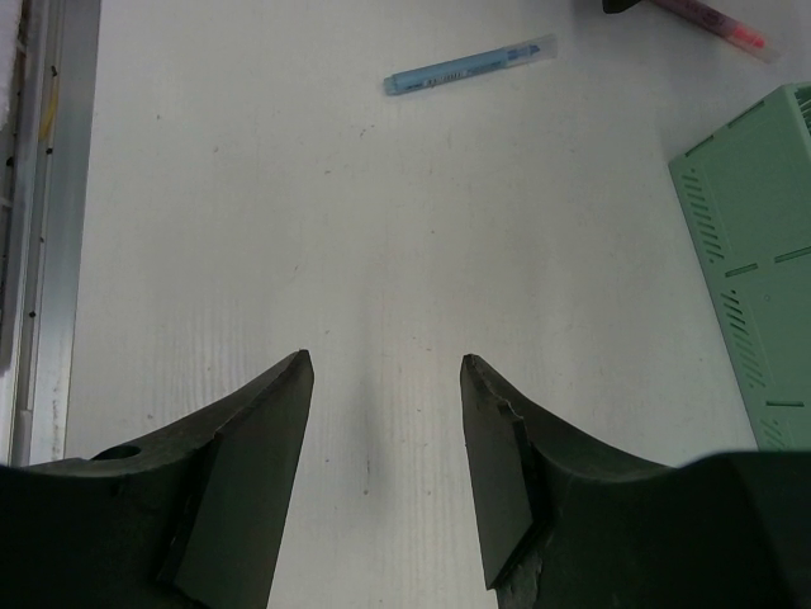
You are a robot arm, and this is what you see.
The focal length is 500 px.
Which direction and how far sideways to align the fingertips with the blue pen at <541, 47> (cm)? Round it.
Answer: The arm's lateral step to align the jaws with the blue pen at <541, 47> is 10 cm to the right.
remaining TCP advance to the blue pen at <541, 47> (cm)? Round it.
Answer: Only counting the approach direction, the blue pen at <541, 47> is forward of the fingertip plane by 26 cm.
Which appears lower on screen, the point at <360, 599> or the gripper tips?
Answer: The point at <360, 599> is lower in the picture.
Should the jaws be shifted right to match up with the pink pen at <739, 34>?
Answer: yes
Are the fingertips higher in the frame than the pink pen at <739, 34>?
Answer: No.
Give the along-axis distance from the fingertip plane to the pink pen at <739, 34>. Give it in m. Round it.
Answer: Projected onto the approach axis, the distance from the fingertips to the pink pen at <739, 34> comes to 0.29 m.
